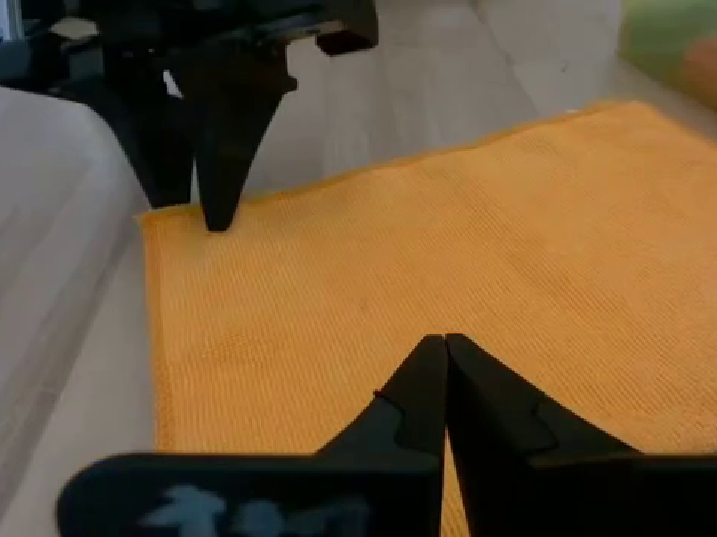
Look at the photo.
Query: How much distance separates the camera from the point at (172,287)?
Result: 222 millimeters
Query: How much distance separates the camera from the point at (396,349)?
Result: 185 millimeters
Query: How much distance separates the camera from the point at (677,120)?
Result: 288 millimeters
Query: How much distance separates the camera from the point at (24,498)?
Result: 160 millimeters
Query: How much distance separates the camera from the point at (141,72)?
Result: 241 millimeters
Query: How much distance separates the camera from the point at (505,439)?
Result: 61 millimeters
